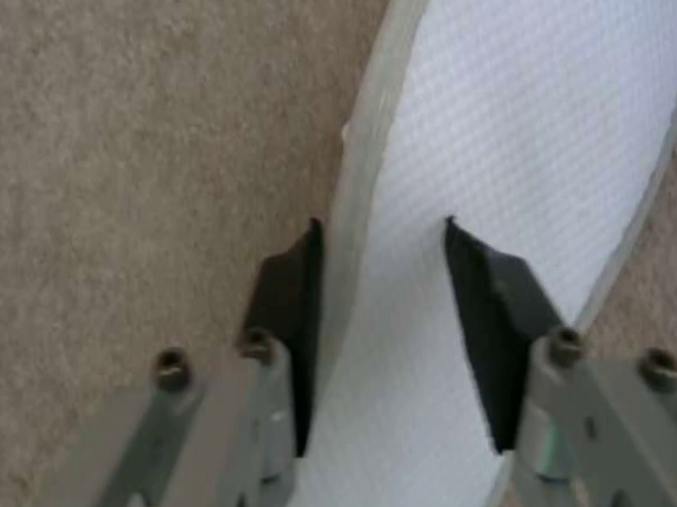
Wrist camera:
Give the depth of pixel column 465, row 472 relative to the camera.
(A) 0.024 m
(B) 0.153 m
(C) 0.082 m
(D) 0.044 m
B
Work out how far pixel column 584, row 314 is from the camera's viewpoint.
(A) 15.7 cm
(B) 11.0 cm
A
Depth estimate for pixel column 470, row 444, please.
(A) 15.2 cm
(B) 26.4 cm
A
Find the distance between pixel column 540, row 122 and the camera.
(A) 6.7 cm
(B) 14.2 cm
B
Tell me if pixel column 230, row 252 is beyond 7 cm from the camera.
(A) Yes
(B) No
A
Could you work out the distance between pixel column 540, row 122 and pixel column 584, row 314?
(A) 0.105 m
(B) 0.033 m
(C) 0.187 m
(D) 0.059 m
D
